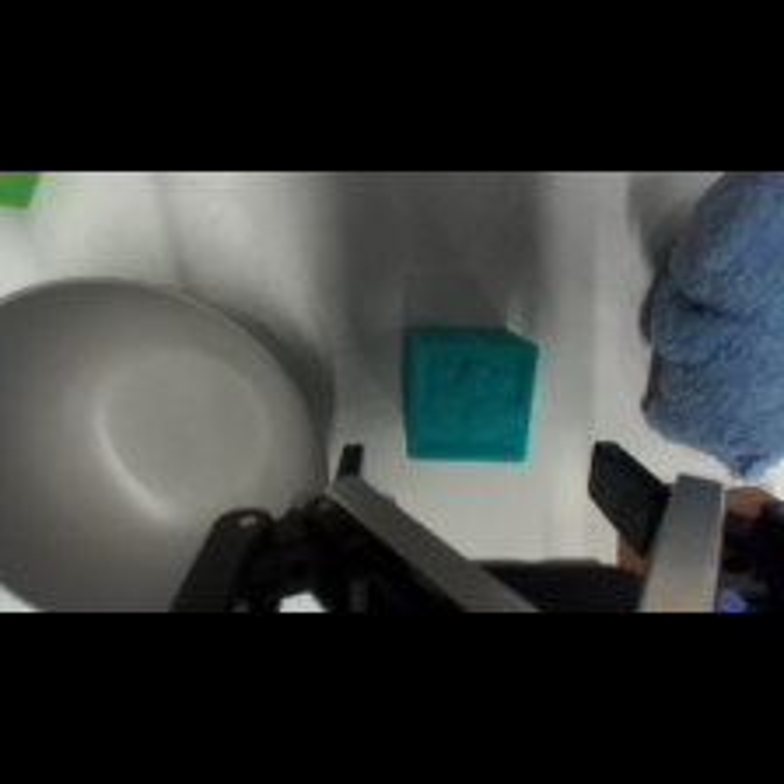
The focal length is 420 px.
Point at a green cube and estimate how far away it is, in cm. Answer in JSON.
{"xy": [19, 190], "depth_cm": 19.9}
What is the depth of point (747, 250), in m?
0.162
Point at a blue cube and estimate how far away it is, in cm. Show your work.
Location: (470, 393)
Edges: (404, 395), (533, 395)
Size in pixels = 533 - 404 = 129 px
Actual size ≈ 5.8 cm
Distance = focal length · actual size / size in pixels = 420 · 5.8 / 129 = 18.9 cm
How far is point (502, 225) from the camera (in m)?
0.215
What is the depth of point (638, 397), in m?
0.241
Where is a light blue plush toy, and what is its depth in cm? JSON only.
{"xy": [715, 327], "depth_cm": 19.6}
